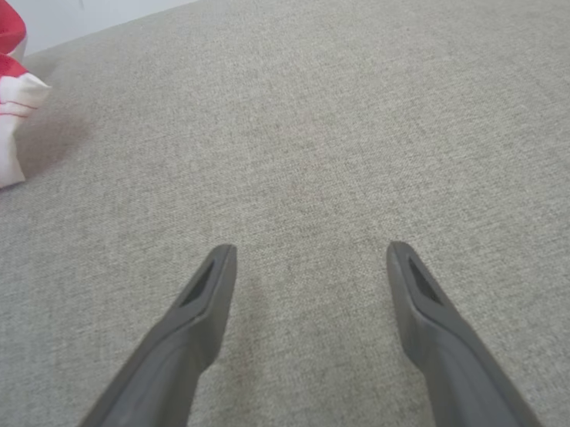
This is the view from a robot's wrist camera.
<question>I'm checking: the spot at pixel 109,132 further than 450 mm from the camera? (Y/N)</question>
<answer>N</answer>
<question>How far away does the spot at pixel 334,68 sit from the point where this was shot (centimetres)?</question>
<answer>about 20.3 cm</answer>
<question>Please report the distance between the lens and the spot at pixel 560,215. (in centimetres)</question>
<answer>about 11.8 cm</answer>
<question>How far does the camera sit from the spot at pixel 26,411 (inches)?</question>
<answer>about 4.7 in</answer>
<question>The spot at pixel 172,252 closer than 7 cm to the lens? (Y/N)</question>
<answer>N</answer>
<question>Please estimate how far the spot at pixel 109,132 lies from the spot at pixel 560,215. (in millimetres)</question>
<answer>about 206 mm</answer>
